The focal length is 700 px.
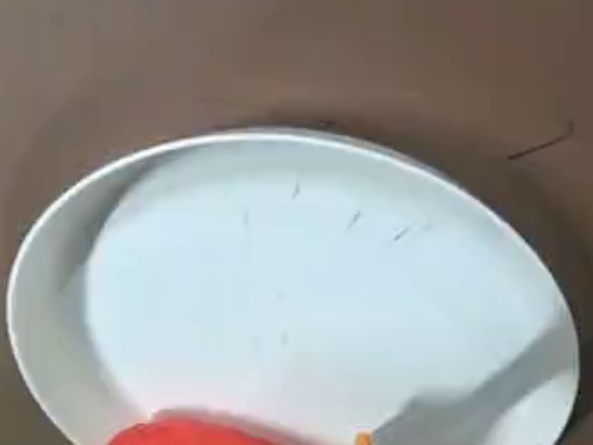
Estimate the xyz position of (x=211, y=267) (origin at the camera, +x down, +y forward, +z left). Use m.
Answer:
(0.015, 0.230, 0.026)

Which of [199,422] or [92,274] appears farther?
[199,422]

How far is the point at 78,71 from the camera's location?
0.204m

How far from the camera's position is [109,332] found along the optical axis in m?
0.255

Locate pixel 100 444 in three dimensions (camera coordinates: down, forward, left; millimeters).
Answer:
(83, 267, 73)

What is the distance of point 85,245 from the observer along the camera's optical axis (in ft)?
0.761

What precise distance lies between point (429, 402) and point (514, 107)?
11.5cm

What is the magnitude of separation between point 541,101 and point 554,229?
42 millimetres

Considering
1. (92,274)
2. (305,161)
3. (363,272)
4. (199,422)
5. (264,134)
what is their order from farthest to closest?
(199,422) → (92,274) → (363,272) → (305,161) → (264,134)

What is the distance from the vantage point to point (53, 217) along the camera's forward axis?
212 millimetres

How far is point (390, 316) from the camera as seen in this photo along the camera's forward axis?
0.749 feet

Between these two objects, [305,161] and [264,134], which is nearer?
[264,134]

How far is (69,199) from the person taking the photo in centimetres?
20.6

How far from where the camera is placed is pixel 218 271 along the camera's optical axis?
230 millimetres

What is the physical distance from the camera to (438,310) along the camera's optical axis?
0.730 ft

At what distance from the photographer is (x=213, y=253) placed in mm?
226

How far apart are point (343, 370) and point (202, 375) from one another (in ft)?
0.171

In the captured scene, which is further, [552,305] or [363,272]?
[363,272]

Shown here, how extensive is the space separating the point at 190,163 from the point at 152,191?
1.7cm

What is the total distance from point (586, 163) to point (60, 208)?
0.493 feet

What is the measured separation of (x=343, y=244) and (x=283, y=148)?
37 mm

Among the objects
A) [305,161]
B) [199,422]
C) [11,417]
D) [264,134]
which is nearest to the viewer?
[264,134]

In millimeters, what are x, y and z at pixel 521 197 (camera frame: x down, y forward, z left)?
(-8, 200, -66)
